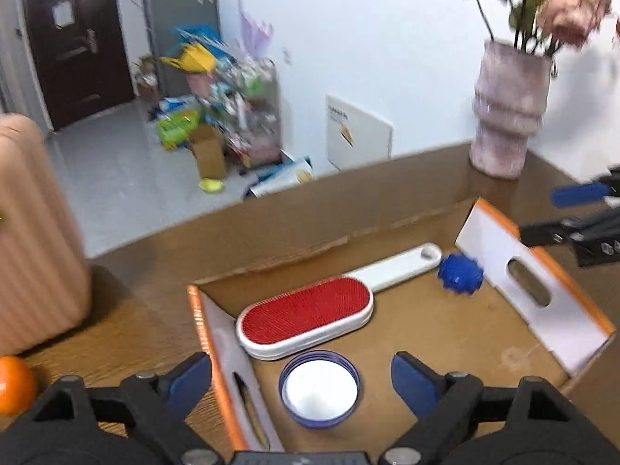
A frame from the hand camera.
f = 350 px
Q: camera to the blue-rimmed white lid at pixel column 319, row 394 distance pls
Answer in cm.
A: 27.4
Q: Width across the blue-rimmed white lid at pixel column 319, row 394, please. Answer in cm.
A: 6.8
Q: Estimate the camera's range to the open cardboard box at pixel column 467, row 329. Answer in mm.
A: 316
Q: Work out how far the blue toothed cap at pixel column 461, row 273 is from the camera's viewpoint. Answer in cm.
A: 34.7
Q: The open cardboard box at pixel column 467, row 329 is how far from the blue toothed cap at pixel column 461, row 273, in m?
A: 0.064
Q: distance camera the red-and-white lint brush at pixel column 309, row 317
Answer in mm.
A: 302
